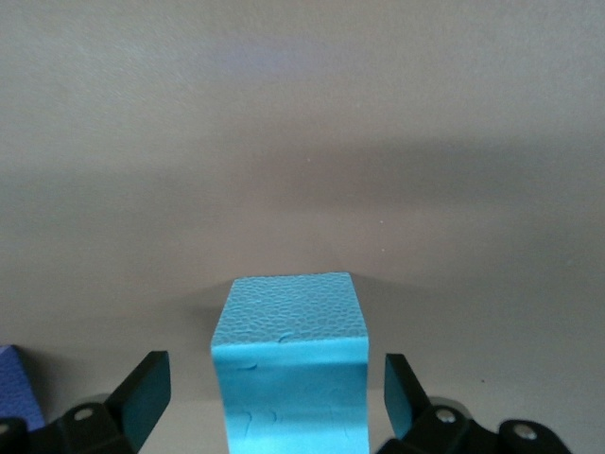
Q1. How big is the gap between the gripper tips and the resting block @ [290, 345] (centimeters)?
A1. 3.2 cm

